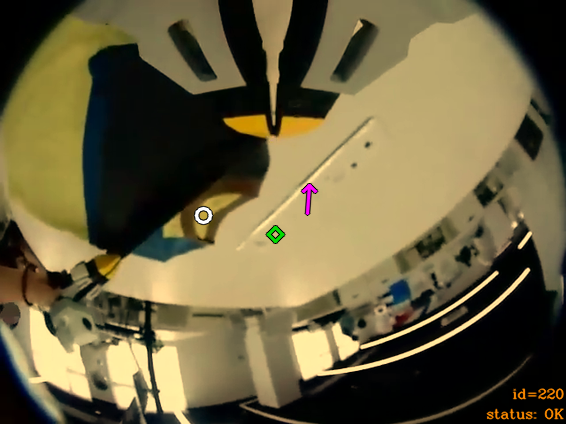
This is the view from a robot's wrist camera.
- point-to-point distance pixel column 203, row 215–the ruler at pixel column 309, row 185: 14.1 cm
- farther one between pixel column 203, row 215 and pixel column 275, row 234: pixel column 275, row 234
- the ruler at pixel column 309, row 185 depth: 23.5 cm
